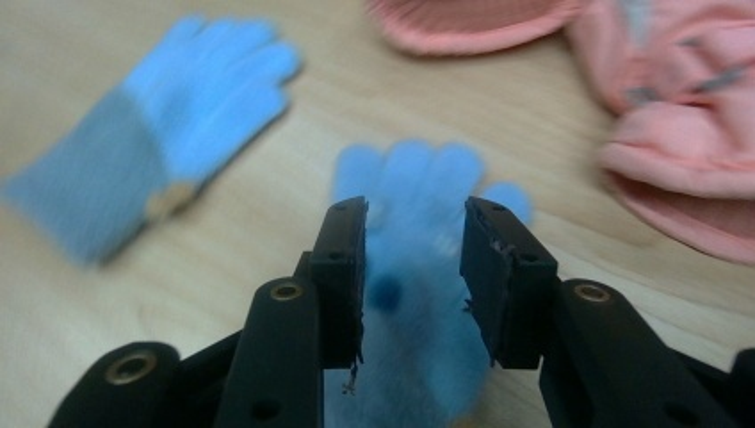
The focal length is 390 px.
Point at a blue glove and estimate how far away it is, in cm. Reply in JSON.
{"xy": [168, 116], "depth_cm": 16.4}
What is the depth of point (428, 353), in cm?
9.9
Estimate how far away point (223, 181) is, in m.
0.164
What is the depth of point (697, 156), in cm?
11.7
